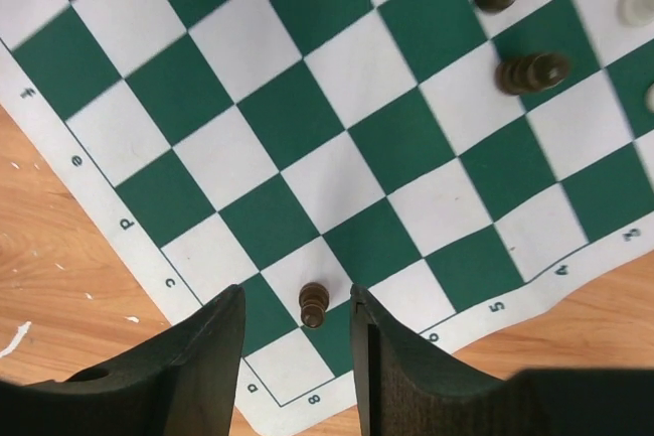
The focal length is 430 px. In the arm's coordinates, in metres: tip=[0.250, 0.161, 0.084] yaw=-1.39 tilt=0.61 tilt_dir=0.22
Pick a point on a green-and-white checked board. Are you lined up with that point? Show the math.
Green-and-white checked board: pixel (287, 143)
Going straight down, the gripper lands at: (306, 243)
Error right in the picture: about -0.008 m
Error up in the picture: about 0.048 m
Picture right, in the arm's axes = (cos(yaw), sin(yaw)) = (cos(-1.39), sin(-1.39)) = (0.180, -0.984)
Picture up, in the arm's axes = (-sin(yaw), cos(yaw)) = (0.984, 0.180)
Move = error right * picture right + error up * picture up = -0.008 * (0.180, -0.984) + 0.048 * (0.984, 0.180) = (0.046, 0.017) m
Goal = tip + move = (0.250, 0.161) + (0.046, 0.017) = (0.296, 0.178) m
Length of the move = sqrt(0.046^2 + 0.017^2) = 0.049 m
Lined up (within 0.02 m)? 0.049 >= 0.02, so no
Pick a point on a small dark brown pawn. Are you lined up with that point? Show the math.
Small dark brown pawn: pixel (313, 297)
Going straight down, the gripper lands at: (306, 243)
Error right in the picture: about 0.004 m
Error up in the picture: about -0.025 m
Picture right, in the arm's axes = (cos(yaw), sin(yaw)) = (cos(-1.39), sin(-1.39)) = (0.180, -0.984)
Picture up, in the arm's axes = (-sin(yaw), cos(yaw)) = (0.984, 0.180)
Move = error right * picture right + error up * picture up = 0.004 * (0.180, -0.984) + (-0.025) * (0.984, 0.180) = (-0.024, -0.008) m
Goal = tip + move = (0.250, 0.161) + (-0.024, -0.008) = (0.226, 0.153) m
Length of the move = sqrt((-0.024)^2 + (-0.008)^2) = 0.025 m
Lined up (within 0.02 m)? 0.025 >= 0.02, so no
